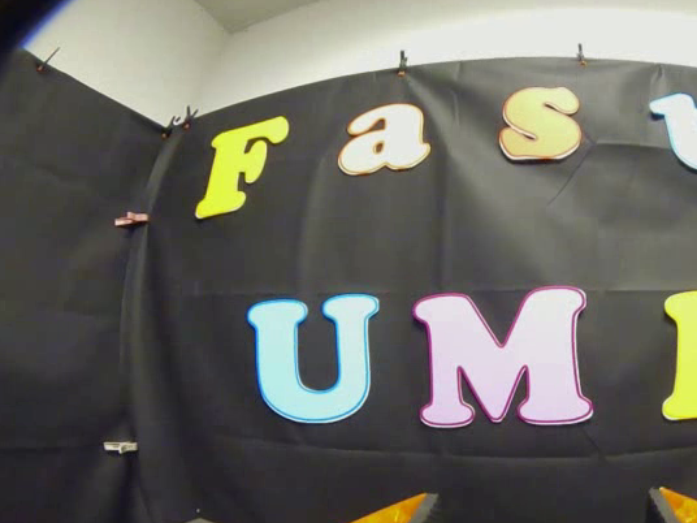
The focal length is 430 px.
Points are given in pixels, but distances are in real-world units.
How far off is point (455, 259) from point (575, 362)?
13.52 inches

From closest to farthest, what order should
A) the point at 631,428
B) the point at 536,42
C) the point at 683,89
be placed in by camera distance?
1. the point at 631,428
2. the point at 683,89
3. the point at 536,42

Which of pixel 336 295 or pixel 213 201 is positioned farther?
pixel 213 201

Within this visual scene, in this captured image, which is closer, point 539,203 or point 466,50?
point 539,203

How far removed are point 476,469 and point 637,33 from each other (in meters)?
1.39

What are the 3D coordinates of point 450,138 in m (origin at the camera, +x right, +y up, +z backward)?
(0.211, 0.330, -0.945)

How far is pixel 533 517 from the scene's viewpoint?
659mm

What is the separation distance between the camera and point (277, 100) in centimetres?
119.0

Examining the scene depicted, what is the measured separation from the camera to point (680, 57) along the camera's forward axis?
0.80 metres

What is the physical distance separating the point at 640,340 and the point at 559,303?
0.604 feet

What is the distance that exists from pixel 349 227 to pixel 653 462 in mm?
875

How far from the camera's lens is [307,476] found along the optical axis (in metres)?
0.87

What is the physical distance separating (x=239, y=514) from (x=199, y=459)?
0.19m

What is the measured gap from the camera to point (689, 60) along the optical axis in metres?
0.78

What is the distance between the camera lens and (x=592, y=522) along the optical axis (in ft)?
1.97

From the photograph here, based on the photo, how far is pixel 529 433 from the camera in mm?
713

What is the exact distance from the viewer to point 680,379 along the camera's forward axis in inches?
23.71

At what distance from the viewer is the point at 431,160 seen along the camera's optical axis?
0.95m

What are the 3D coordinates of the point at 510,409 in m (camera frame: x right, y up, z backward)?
(0.305, -0.334, -0.745)

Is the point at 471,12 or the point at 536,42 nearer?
the point at 536,42

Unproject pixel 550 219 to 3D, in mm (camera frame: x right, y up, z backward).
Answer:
(405, 109, -804)

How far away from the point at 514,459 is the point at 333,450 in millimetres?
395

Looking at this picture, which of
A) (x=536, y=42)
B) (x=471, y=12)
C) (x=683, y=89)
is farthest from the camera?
(x=471, y=12)
